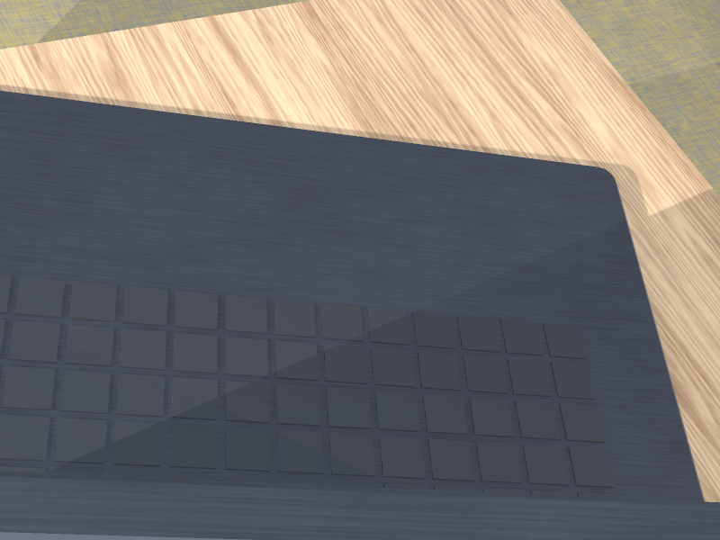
camera range to the point at 185,12 (millimeters):
1820
camera-to-point at 314,247 distance (millimeters):
442
the point at 622,20 depth from viewpoint (millimeters):
2132
real distance the point at 185,12 to the point at 299,159 (millimeters):
1432
extra camera distance the point at 590,244 compared to the point at 623,485 (millimeters):
71
distance from camera to the point at 299,159 (millimeters):
468
